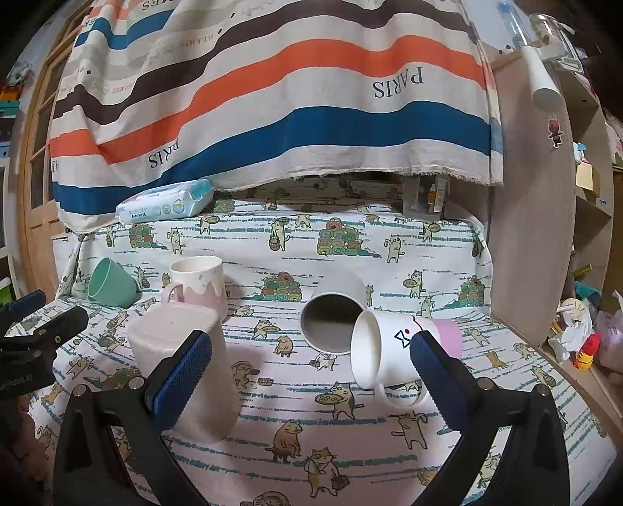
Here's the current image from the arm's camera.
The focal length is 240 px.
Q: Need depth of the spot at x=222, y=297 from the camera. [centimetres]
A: Looks like 33 centimetres.
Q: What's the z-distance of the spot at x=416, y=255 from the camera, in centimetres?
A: 40 centimetres, roughly.
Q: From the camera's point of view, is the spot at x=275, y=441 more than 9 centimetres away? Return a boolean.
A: True
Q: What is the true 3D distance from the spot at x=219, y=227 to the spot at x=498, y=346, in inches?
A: They're about 19 inches apart.
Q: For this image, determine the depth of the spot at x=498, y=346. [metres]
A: Its depth is about 0.26 metres.
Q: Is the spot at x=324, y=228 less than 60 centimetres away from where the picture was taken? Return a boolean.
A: True
